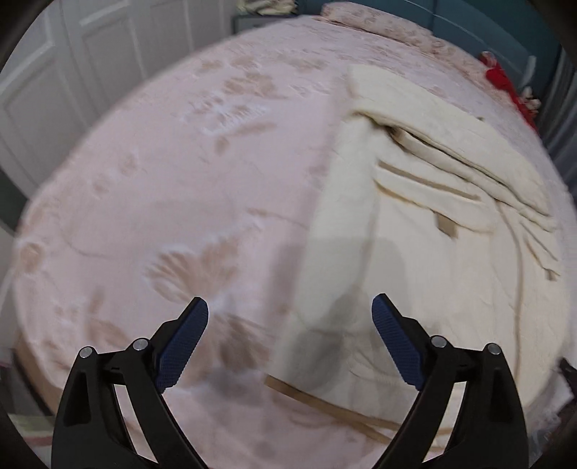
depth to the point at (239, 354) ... 131 mm
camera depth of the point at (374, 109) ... 231 mm
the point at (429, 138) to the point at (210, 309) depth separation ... 72 mm
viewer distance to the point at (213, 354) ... 129 mm
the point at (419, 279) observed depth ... 140 mm
